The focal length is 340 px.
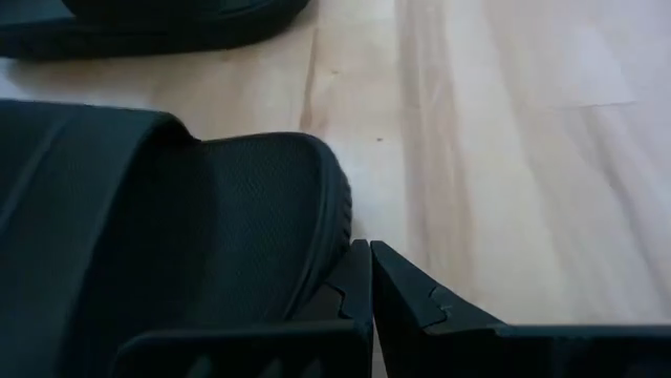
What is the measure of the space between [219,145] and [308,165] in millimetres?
37

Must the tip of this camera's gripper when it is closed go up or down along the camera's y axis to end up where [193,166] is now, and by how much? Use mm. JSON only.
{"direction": "up", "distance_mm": 28}

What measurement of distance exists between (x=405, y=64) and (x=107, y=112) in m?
0.13

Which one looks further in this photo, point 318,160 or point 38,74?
point 38,74

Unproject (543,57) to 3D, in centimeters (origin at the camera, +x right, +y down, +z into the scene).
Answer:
(9.9, -6.5, 16.1)

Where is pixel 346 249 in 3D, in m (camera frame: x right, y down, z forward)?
(0.003, 0.017, 0.103)

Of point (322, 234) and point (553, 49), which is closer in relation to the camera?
point (322, 234)

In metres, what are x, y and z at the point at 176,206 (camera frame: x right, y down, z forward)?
(-0.053, 0.004, 0.110)

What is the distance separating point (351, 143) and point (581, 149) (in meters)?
0.09

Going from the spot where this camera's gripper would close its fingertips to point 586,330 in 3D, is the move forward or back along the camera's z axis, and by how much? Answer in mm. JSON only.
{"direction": "back", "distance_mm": 73}

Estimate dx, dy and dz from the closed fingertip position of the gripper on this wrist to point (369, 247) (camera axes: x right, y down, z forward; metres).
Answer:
(-0.001, -0.003, -0.011)

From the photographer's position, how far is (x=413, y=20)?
0.639 ft

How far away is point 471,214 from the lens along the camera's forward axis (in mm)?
124

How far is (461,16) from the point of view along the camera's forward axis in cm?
18.9

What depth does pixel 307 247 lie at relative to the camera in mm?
97

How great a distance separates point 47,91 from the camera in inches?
8.67

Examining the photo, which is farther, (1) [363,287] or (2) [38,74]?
(2) [38,74]

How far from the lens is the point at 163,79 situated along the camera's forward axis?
205mm

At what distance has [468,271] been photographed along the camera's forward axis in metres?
0.11

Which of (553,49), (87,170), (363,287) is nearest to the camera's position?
(363,287)

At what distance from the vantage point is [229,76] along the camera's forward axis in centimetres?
19.5

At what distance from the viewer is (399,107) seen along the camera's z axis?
0.522ft

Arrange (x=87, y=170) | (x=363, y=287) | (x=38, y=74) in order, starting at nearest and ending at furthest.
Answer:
(x=363, y=287) → (x=87, y=170) → (x=38, y=74)

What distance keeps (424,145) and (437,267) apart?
0.177 ft

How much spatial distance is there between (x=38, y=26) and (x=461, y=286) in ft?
0.94

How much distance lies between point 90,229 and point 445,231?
10.9 cm

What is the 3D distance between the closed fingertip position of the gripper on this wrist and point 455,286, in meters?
0.03
